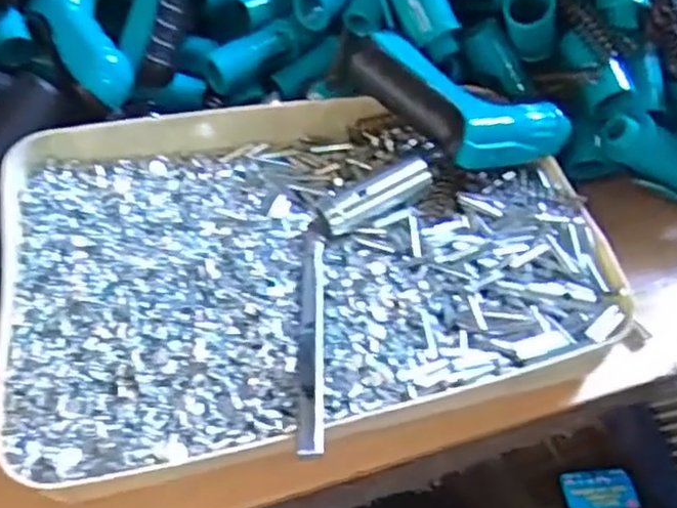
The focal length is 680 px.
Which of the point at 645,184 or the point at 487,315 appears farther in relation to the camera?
the point at 645,184

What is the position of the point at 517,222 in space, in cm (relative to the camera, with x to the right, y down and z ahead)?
(10.6, -1.8, 40.4)

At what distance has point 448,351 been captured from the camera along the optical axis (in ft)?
1.142

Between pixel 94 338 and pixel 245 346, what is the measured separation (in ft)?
0.245

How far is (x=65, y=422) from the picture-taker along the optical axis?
0.308 m

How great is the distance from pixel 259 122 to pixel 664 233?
0.954 feet

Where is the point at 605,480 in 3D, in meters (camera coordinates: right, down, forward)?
(0.265, 0.225, 0.677)

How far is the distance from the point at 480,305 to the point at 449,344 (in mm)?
29

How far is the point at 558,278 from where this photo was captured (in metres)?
0.382

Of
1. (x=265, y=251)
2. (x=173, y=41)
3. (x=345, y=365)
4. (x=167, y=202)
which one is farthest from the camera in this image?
(x=173, y=41)

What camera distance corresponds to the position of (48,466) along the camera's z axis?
0.298 m

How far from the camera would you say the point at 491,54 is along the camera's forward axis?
1.525 feet

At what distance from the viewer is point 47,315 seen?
1.118 ft

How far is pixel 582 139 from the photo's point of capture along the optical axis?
0.459 metres

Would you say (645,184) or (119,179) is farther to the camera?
(645,184)

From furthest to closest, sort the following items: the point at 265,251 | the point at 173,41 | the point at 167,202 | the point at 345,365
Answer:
the point at 173,41 > the point at 167,202 > the point at 265,251 > the point at 345,365

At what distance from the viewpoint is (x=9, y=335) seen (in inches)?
13.12

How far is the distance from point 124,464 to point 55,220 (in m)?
0.165

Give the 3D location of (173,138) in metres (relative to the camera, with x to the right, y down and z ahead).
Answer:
(-0.107, -0.075, 0.440)

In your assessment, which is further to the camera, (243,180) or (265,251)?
(243,180)

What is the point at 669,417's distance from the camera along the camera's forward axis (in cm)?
65.7

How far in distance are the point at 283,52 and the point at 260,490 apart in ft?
1.007

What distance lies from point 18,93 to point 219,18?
158mm
